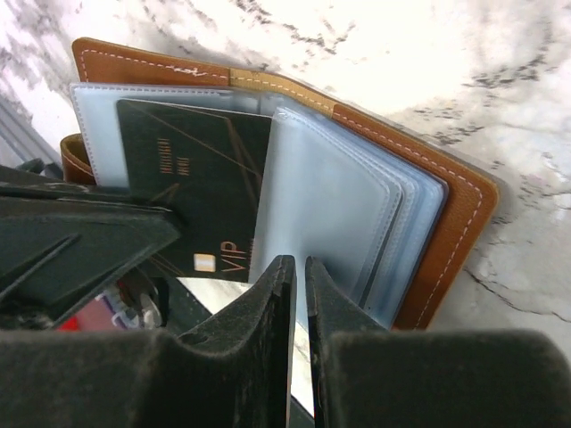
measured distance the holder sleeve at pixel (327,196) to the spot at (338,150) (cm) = 1.8
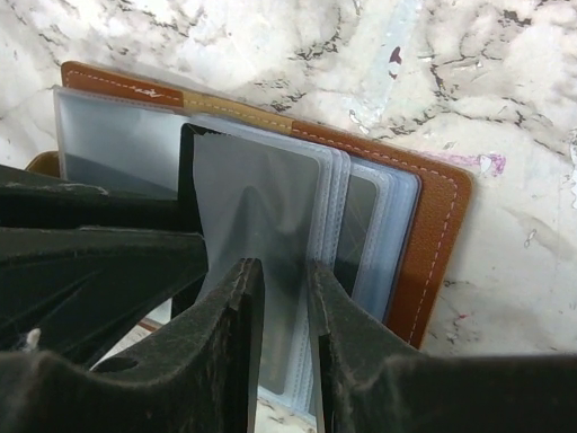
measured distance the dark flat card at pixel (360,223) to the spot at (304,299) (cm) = 3.4
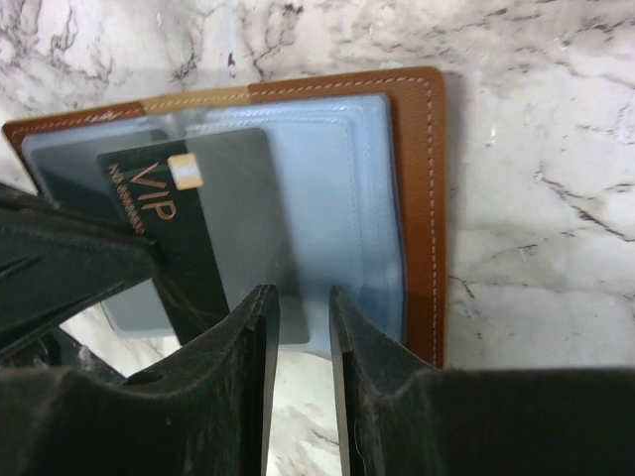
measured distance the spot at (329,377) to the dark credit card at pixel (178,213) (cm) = 9.0
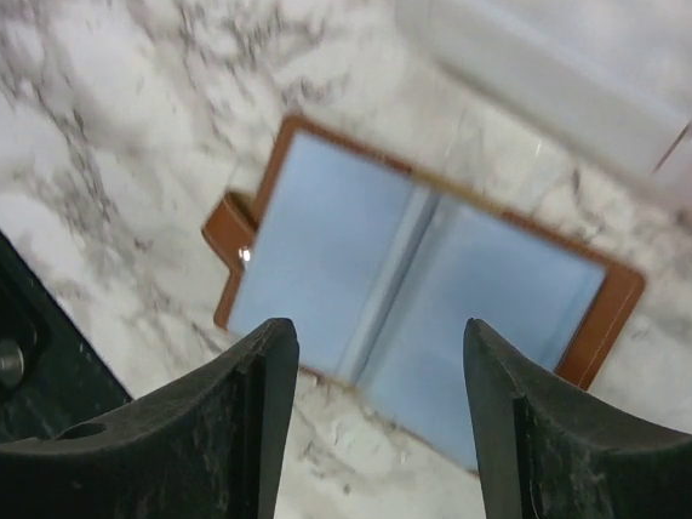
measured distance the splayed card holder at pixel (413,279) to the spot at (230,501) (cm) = 13.5
